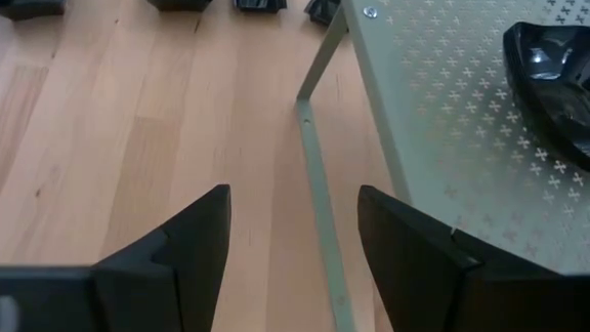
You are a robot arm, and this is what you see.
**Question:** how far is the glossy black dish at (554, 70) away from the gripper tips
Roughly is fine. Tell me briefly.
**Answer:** roughly 179mm

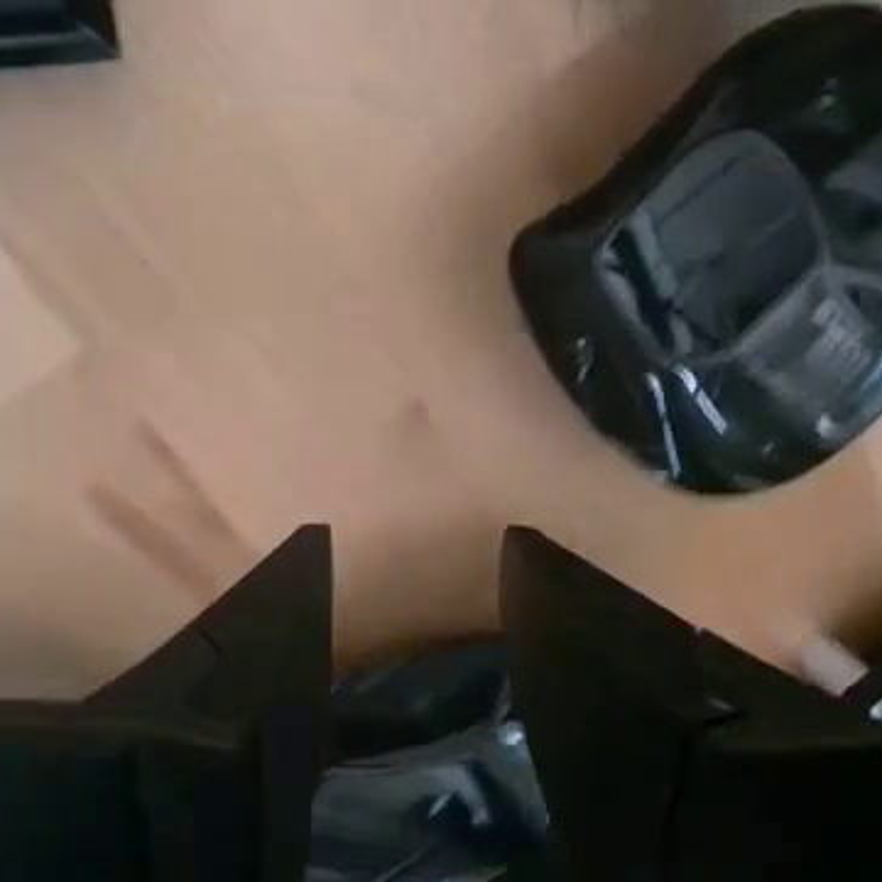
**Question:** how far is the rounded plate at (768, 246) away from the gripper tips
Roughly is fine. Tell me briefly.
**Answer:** roughly 82mm

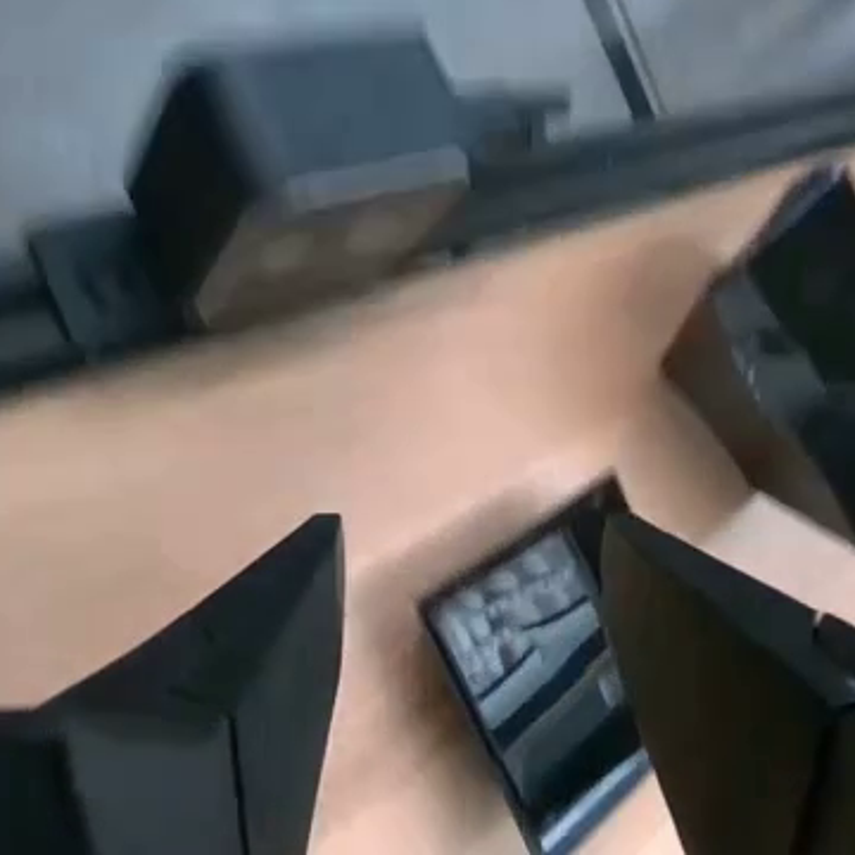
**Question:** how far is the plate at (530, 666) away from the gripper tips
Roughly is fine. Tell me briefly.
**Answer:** roughly 76mm

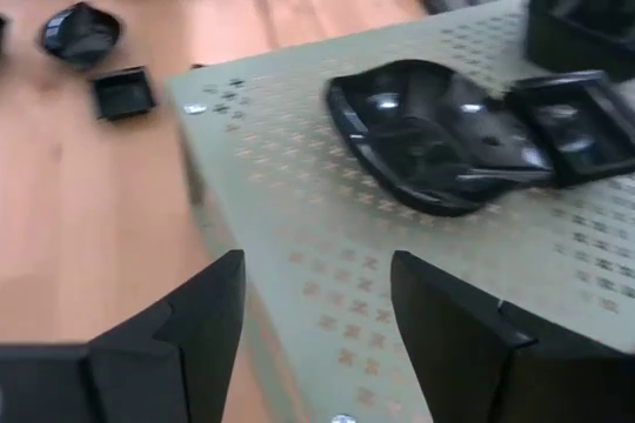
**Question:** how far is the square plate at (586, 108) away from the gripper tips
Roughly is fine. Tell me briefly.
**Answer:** roughly 219mm

